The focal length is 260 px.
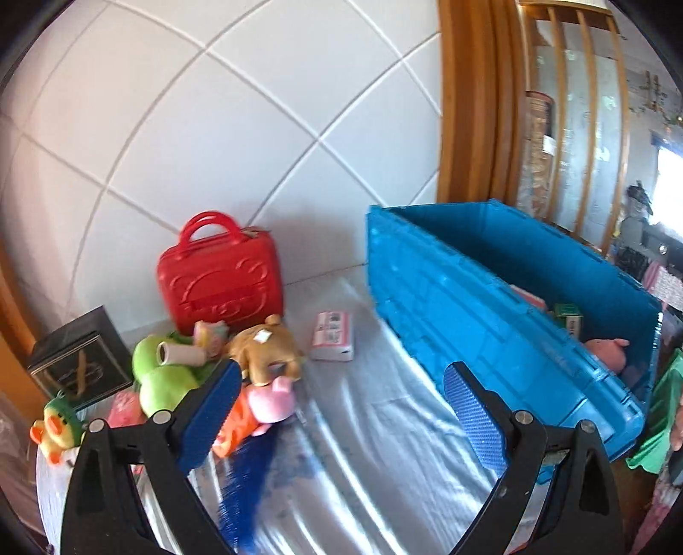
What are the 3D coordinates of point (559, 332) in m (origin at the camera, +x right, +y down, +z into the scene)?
(0.222, 0.046, 0.194)

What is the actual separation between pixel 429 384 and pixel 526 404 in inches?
11.14

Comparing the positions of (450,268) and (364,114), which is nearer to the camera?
(450,268)

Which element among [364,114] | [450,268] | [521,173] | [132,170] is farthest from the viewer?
[521,173]

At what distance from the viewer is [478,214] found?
2.070ft

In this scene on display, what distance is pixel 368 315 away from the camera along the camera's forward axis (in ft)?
2.276

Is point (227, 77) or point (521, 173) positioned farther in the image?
point (521, 173)

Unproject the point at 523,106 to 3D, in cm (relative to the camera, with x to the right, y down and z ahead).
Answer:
(78.0, -77.1, 70.6)

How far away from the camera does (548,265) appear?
1.521ft

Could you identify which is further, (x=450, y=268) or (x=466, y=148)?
(x=466, y=148)

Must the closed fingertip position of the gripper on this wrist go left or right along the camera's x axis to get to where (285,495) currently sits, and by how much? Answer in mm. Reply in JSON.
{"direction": "left", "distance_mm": 88}

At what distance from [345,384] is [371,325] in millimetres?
190

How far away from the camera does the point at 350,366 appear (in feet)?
1.821

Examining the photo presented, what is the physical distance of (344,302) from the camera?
0.746m

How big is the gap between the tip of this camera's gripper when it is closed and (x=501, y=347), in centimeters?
22.9

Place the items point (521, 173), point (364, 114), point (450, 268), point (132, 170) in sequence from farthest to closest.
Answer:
point (521, 173) → point (364, 114) → point (132, 170) → point (450, 268)

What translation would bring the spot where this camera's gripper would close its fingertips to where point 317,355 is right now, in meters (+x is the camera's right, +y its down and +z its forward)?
(-0.049, 0.116, 0.433)

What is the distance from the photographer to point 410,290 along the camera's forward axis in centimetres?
43.7

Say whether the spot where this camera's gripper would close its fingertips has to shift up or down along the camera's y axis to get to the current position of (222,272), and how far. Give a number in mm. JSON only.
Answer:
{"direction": "up", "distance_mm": 67}

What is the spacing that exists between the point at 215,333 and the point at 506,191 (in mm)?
1191

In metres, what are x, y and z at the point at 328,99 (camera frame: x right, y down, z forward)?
(-0.031, -0.526, 0.601)

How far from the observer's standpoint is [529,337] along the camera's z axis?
0.712 feet

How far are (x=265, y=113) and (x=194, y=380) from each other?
649 mm

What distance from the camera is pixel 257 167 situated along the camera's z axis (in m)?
0.622

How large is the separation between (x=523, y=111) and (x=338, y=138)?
2.828 ft

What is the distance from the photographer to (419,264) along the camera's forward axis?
0.394 meters

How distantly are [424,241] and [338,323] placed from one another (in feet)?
0.979
